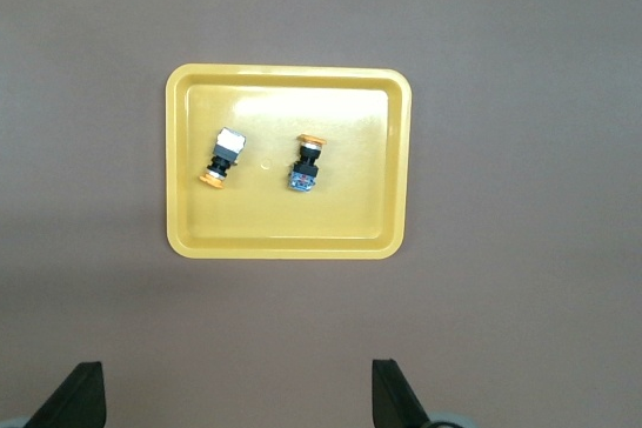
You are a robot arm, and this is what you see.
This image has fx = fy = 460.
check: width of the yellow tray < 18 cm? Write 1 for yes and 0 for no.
0
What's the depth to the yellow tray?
66.6 cm
